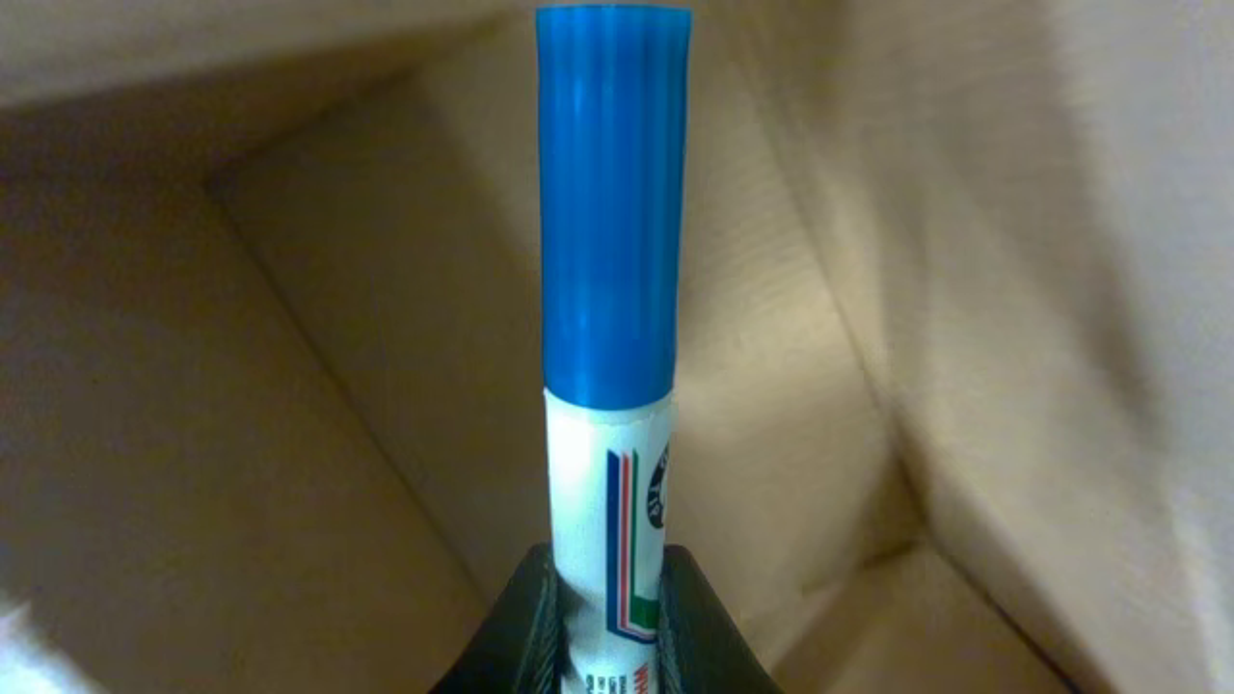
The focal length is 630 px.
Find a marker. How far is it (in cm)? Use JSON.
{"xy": [614, 47], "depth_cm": 5.8}
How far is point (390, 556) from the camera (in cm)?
15.5
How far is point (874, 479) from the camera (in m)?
0.18
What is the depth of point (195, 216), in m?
0.14
